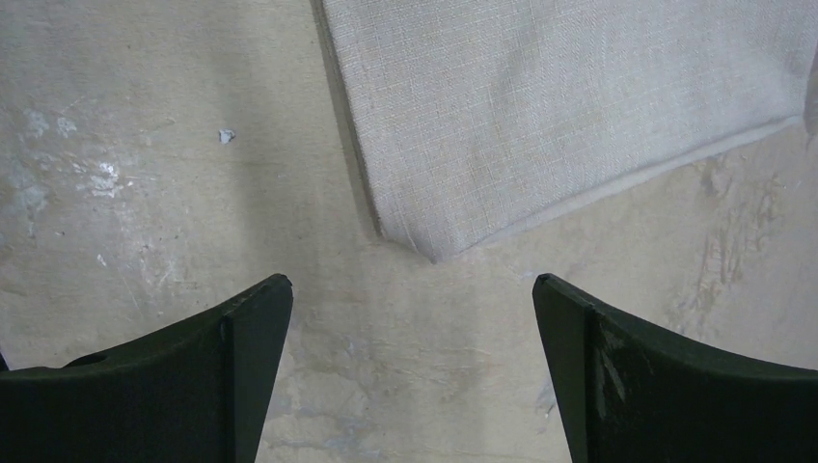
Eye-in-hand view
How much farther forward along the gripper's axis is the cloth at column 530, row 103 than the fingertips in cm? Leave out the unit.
8.7
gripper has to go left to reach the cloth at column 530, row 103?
No
